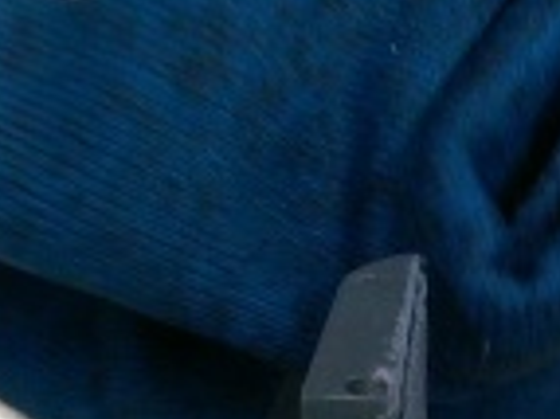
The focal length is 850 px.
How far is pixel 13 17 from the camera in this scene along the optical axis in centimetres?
16.9

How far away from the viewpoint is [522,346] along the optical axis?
134mm

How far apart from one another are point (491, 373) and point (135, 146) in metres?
0.072

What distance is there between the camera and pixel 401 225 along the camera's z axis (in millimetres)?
151

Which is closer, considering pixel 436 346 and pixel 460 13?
pixel 436 346

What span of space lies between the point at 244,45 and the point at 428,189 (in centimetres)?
4.5

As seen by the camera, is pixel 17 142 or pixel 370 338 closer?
pixel 370 338

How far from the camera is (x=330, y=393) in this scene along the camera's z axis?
7.5cm

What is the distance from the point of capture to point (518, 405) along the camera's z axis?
148 mm

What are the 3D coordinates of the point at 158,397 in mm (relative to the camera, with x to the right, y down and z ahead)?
(-21, 34, 159)

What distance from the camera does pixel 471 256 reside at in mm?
137

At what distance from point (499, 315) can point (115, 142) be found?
72mm

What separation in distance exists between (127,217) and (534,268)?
2.73 inches

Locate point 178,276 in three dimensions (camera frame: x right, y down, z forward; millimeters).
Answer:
(-16, 11, 148)

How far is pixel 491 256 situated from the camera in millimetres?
138

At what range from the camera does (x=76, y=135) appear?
0.514 ft

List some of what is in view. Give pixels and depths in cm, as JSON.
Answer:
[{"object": "blue knit", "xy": [420, 41], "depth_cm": 16.5}]
